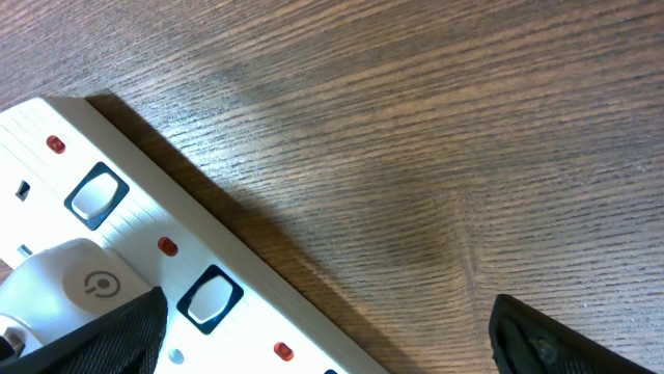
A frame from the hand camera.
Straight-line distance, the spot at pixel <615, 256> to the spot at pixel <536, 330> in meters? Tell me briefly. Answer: About 0.054 m, straight-line.
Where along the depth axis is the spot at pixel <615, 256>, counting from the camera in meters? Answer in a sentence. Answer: I'd say 0.104 m.
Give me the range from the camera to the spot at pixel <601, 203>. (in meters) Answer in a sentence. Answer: That's 0.102 m.
